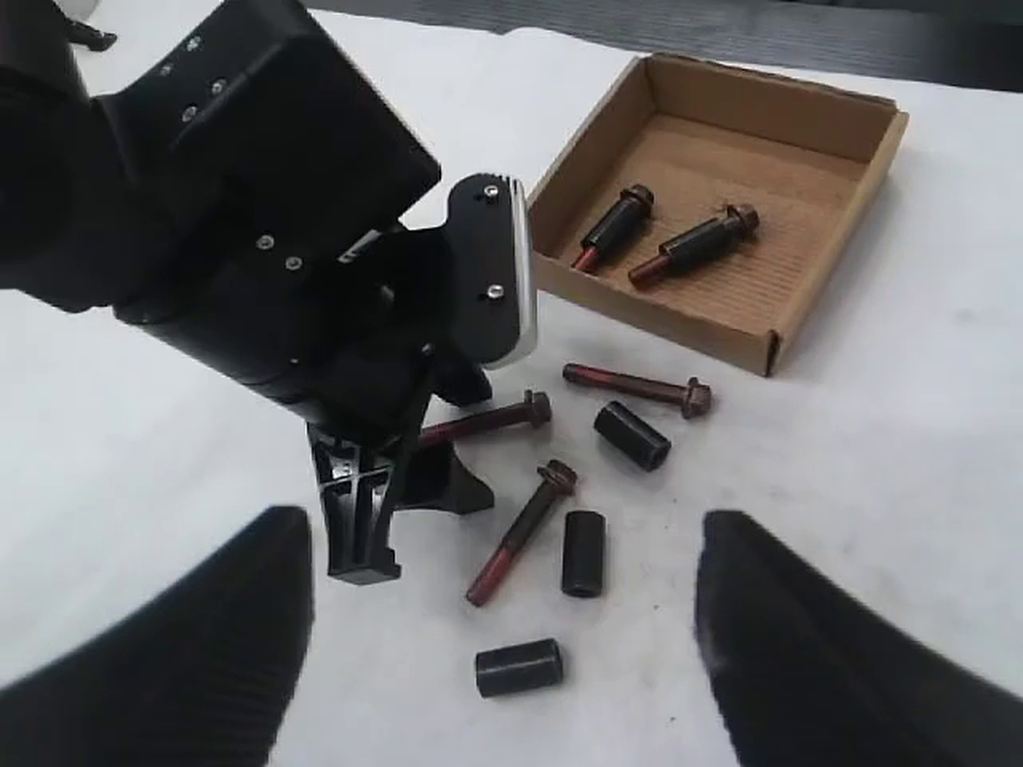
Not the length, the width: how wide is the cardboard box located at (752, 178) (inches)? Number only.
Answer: 6.1
